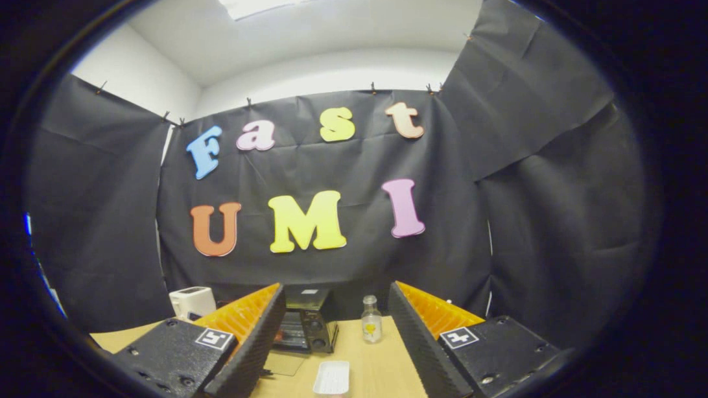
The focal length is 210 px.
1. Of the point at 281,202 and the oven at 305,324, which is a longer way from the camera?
the point at 281,202
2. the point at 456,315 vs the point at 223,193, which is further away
the point at 223,193
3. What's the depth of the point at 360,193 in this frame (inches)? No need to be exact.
40 inches
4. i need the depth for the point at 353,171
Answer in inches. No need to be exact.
42 inches
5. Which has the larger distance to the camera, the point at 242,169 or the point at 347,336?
the point at 242,169
